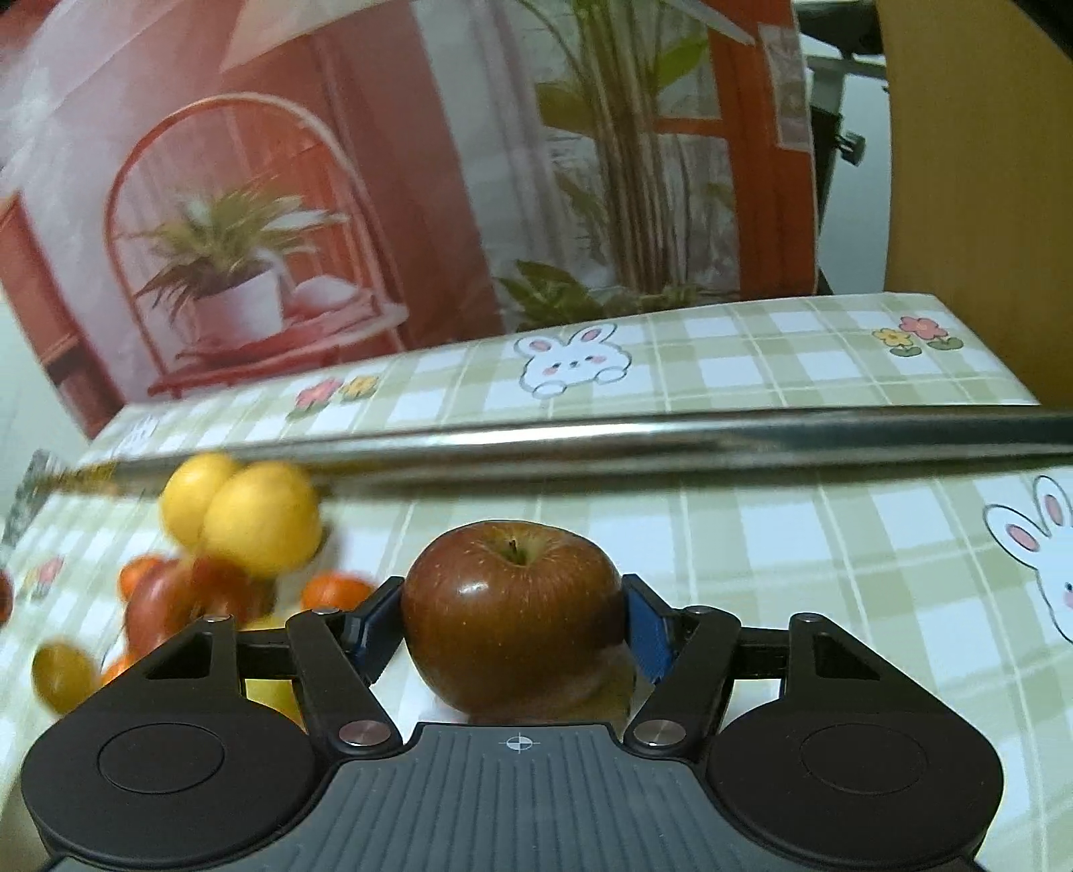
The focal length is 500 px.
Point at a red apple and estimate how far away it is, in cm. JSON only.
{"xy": [512, 610], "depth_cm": 11.2}
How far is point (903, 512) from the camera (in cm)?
17.0
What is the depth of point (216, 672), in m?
0.065
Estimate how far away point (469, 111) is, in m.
0.410
